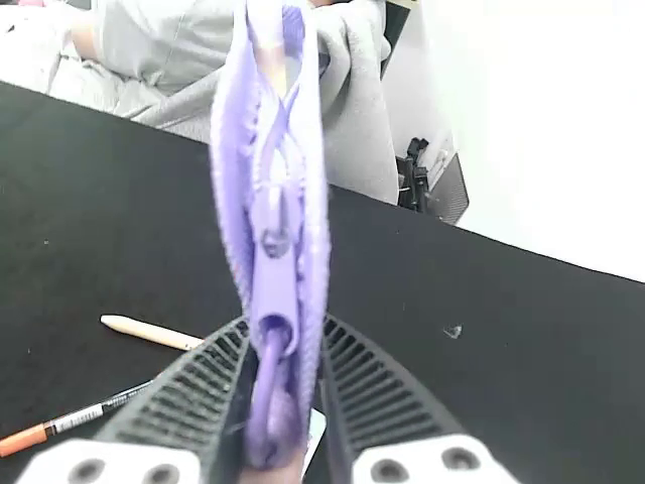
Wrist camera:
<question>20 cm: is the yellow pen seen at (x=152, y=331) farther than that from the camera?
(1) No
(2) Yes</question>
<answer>(2) Yes</answer>
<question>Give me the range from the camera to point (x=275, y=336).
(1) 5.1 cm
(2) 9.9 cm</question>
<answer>(2) 9.9 cm</answer>
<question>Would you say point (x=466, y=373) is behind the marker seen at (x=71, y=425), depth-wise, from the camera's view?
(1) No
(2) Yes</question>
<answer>(2) Yes</answer>
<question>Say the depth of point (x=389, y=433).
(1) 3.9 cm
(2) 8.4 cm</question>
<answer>(2) 8.4 cm</answer>
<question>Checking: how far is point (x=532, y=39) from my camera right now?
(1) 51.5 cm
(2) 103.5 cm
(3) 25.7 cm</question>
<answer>(2) 103.5 cm</answer>
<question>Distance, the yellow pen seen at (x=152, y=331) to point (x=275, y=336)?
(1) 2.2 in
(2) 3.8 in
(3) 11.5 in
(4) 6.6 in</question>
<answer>(3) 11.5 in</answer>
